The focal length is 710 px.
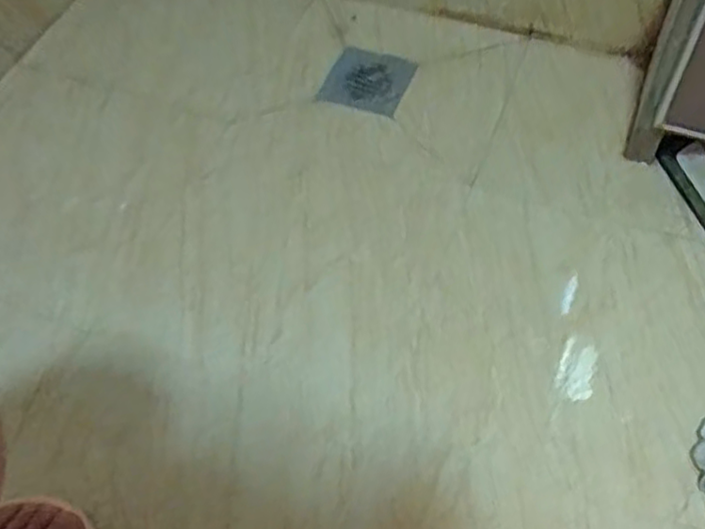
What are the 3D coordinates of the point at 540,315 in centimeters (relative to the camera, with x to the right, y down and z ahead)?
(18.2, 4.9, 66.9)

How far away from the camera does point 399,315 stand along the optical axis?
27.09 inches

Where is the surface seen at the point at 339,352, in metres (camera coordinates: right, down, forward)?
(-0.011, 0.083, 0.674)

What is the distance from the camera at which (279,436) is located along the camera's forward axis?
641 millimetres

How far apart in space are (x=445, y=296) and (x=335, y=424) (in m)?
0.166

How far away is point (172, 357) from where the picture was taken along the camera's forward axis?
27.08 inches

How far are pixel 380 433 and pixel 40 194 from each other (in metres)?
0.434

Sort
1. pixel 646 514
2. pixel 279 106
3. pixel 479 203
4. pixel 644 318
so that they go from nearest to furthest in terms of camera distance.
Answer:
pixel 646 514, pixel 644 318, pixel 479 203, pixel 279 106

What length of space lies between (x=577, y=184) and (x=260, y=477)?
441 mm

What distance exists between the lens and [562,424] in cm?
61.1

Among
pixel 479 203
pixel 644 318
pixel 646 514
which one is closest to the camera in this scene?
pixel 646 514

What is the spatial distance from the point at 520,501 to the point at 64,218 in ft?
1.731

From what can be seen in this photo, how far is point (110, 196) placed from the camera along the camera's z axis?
2.553 feet

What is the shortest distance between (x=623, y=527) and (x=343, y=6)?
694 millimetres

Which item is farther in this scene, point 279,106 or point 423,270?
point 279,106

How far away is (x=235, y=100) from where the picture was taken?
0.879 metres

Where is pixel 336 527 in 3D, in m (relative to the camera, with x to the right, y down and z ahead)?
(-0.013, 0.220, 0.592)

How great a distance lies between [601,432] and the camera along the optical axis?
60.5cm

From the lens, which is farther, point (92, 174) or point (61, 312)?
point (92, 174)

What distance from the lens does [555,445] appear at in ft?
1.976

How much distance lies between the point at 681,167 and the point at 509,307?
0.254 metres

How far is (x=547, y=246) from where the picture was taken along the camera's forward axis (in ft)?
2.331
